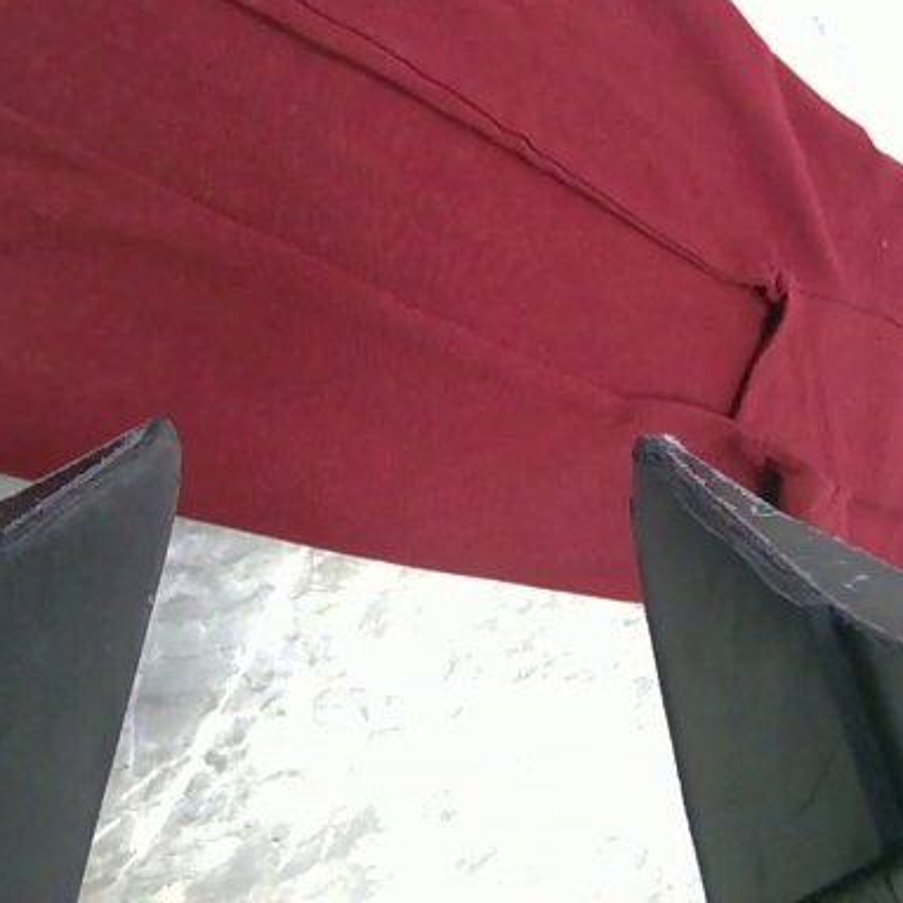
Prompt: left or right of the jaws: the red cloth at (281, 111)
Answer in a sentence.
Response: Compared with the jaws, the red cloth at (281, 111) is off to the left.

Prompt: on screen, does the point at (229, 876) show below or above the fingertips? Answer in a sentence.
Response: The point at (229, 876) appears below the fingertips in the 2D image.

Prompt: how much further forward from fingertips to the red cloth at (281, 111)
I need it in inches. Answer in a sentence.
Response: Looking down the gripper's axis, the fingertips are behind the red cloth at (281, 111) by 5.9 in.

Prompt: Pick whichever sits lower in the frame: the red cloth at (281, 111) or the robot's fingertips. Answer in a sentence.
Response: In the frame, the robot's fingertips appear lower than the red cloth at (281, 111).

